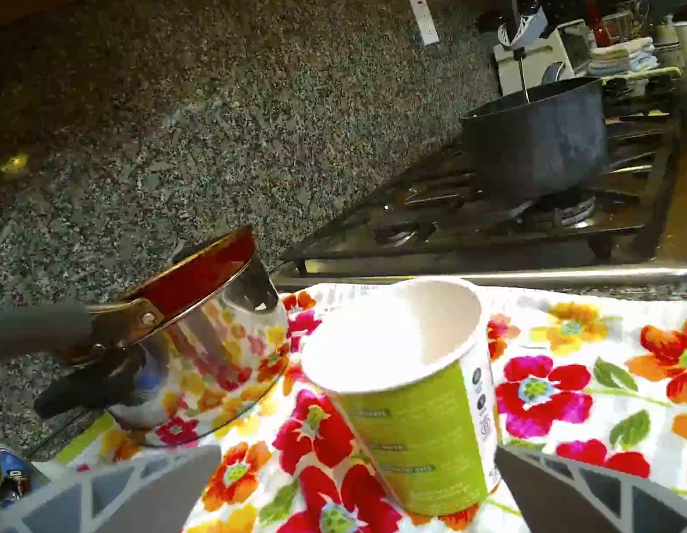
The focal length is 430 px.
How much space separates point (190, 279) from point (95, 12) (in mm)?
470

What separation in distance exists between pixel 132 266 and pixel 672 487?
23.17 inches

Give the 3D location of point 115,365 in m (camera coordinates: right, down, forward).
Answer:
(-0.143, 0.059, 0.255)

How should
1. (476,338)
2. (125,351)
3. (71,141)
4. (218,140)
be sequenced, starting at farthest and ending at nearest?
(218,140)
(71,141)
(125,351)
(476,338)

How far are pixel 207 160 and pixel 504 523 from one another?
0.607m

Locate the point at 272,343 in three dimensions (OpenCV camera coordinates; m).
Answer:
(-0.063, 0.066, 0.372)

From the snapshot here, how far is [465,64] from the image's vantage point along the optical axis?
117.3 cm

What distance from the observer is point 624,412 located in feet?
0.656

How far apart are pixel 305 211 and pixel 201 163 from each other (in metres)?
0.200

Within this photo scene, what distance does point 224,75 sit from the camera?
666 mm

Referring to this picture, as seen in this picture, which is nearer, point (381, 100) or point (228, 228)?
point (228, 228)

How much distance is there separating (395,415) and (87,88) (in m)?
0.578

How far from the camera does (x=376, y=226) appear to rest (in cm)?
60.8

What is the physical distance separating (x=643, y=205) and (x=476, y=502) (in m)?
0.298

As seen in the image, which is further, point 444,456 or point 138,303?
point 138,303

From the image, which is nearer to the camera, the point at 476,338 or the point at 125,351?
the point at 476,338

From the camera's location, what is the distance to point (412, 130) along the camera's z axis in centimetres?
98.7

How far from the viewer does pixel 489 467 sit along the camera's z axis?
7.20 inches

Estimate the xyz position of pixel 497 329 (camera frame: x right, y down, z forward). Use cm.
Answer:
(11.5, 4.5, 31.0)

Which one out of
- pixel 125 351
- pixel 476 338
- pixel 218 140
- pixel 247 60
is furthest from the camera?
pixel 247 60

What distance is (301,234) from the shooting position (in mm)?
754

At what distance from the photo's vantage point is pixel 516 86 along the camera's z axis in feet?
4.151

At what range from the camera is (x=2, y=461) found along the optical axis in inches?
9.17
